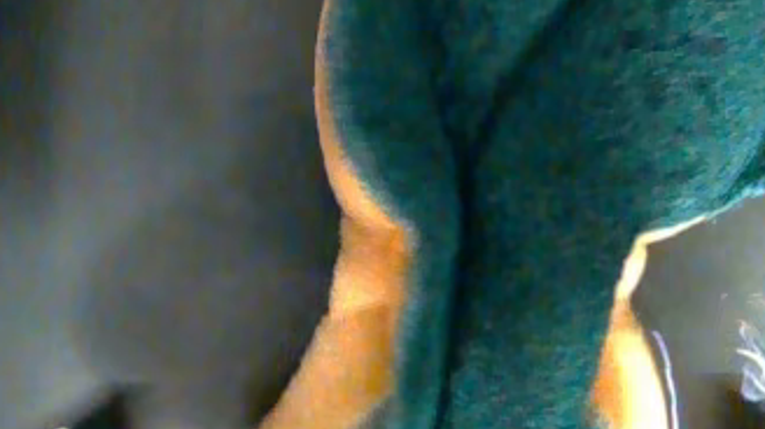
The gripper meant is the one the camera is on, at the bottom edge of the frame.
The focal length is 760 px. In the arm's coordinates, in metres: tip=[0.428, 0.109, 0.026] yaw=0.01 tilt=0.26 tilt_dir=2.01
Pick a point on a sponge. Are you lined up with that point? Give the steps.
Sponge: at (600, 71)
Where the gripper would land: (423, 420)
Gap right in the picture: about 0.020 m
Gap up in the picture: about 0.044 m
Picture right, in the arm's axes = (cos(yaw), sin(yaw)) = (cos(0.01), sin(0.01)) = (1.000, 0.010)
Picture up, in the arm's axes = (-sin(yaw), cos(yaw)) = (-0.010, 1.000)
Move = gap right * picture right + gap up * picture up = 0.020 * (1.000, 0.010) + 0.044 * (-0.010, 1.000) = (0.020, 0.044) m
Target = tip + move = (0.428, 0.109) + (0.020, 0.044) = (0.448, 0.153) m
Length of the move = sqrt(0.020^2 + 0.044^2) = 0.048 m
Lined up (within 0.02 m)? 0.048 >= 0.02, so no
